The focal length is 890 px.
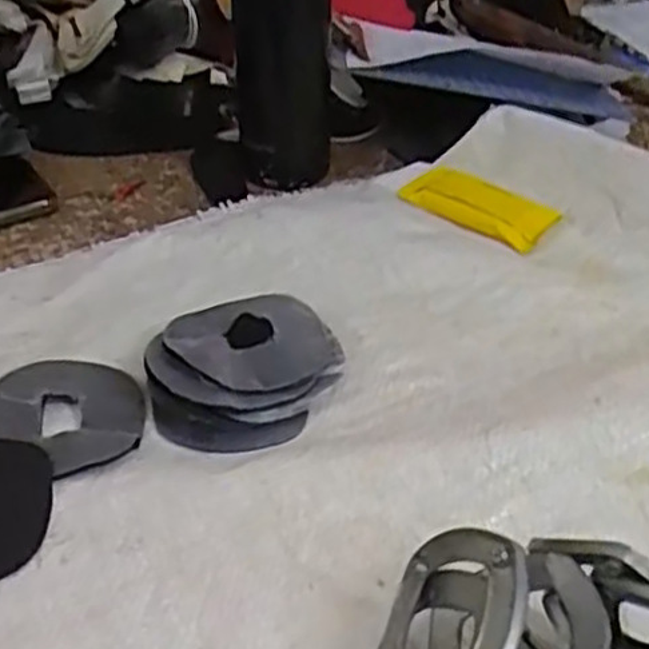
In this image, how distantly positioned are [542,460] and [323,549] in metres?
0.110

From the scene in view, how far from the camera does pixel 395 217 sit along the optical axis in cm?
57.9

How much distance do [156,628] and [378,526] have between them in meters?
0.103

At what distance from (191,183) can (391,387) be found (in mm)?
249

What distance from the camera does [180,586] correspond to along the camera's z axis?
357 mm

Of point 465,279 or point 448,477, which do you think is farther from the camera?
point 465,279

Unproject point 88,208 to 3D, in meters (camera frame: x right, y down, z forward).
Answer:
(-0.161, -0.079, 0.600)

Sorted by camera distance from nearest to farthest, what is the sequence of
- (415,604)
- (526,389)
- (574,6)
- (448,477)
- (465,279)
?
(415,604) < (448,477) < (526,389) < (465,279) < (574,6)

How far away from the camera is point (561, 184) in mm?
608

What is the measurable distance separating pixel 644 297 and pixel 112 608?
354 mm

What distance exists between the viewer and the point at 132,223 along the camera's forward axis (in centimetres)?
58.7

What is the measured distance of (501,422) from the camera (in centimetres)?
42.5

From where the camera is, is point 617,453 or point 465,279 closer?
point 617,453

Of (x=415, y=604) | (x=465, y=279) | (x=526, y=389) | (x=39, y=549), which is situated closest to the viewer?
(x=415, y=604)

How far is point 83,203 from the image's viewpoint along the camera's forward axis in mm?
602

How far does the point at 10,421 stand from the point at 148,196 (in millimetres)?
241

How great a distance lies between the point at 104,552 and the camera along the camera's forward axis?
14.50 inches

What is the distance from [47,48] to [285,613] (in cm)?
56.8

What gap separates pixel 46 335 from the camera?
0.478 metres

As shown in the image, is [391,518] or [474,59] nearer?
[391,518]

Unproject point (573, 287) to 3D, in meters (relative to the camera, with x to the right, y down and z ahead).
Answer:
(0.150, -0.022, 0.542)

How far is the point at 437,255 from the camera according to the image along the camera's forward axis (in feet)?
1.813

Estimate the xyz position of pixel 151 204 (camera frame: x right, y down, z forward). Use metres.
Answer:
(-0.119, -0.082, 0.604)
